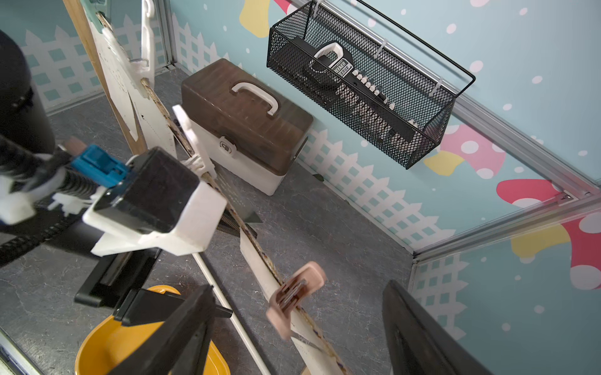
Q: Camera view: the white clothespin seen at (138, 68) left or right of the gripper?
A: left
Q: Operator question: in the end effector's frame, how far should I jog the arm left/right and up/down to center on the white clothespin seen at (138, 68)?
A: 0.142m left, 0.089m up
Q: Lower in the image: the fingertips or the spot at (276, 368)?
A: the spot at (276, 368)
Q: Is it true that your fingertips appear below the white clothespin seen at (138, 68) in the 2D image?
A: yes
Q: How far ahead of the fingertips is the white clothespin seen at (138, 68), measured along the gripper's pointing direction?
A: 0.145m
